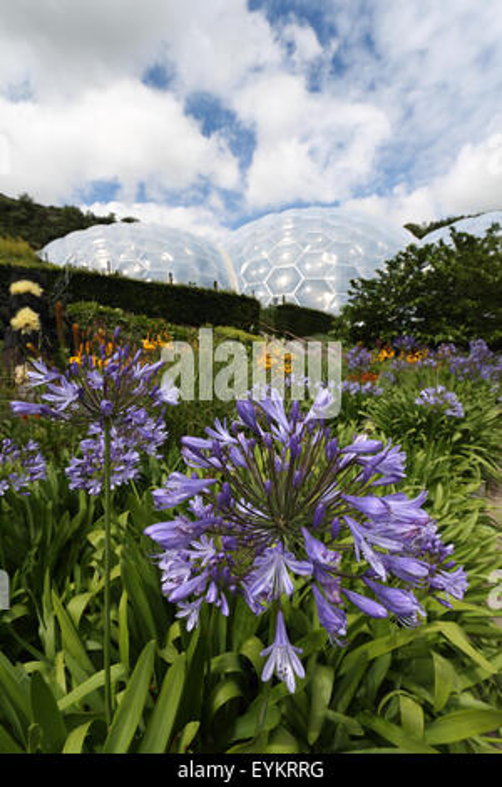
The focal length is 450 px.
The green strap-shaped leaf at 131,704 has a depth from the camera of 20.0 in.
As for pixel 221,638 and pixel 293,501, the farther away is pixel 221,638.
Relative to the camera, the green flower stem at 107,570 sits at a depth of 18.7 in.
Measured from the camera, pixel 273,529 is 17.8 in away.
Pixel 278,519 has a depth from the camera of 17.6 in.
